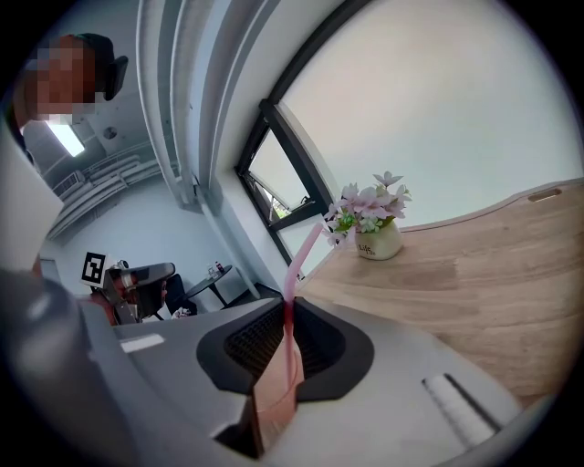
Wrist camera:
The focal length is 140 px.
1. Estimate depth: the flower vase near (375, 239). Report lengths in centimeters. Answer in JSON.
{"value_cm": 29}
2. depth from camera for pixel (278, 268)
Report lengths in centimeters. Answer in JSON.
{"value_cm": 163}
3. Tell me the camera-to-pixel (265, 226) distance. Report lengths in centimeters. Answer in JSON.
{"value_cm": 164}
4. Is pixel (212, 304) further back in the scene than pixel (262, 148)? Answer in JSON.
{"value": true}
